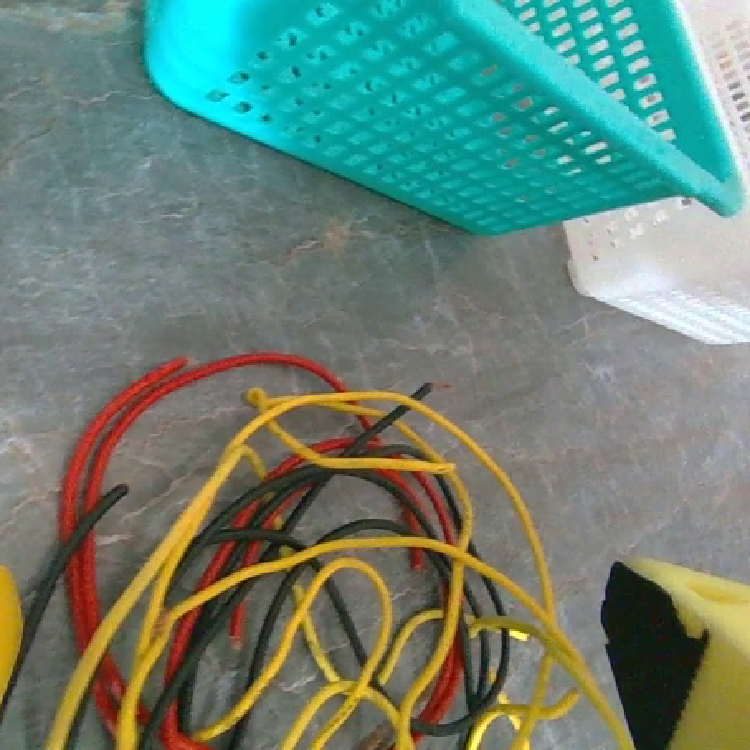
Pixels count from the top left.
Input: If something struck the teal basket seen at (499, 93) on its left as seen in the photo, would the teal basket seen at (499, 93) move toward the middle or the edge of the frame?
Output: The edge
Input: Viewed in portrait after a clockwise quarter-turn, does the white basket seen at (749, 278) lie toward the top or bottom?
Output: Bottom
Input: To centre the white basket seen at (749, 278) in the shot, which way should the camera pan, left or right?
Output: Right
